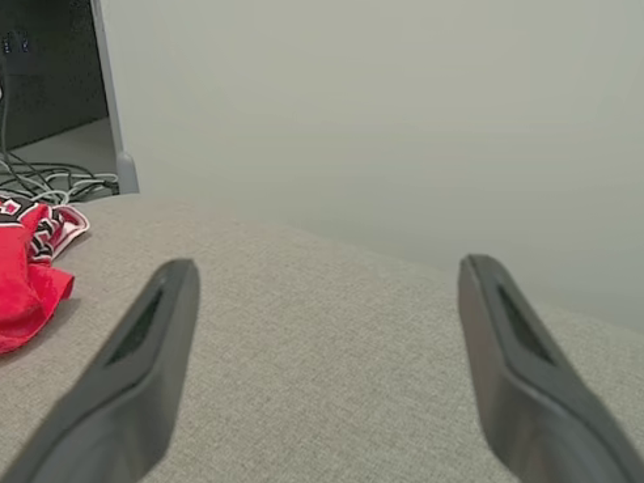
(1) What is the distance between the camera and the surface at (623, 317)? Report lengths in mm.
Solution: 719
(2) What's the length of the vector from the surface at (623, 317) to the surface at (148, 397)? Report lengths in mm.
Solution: 731
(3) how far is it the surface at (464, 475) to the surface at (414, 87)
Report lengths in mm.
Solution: 540
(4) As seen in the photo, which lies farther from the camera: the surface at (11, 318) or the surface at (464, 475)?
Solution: surface at (11, 318)
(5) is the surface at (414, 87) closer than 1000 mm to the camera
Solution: yes
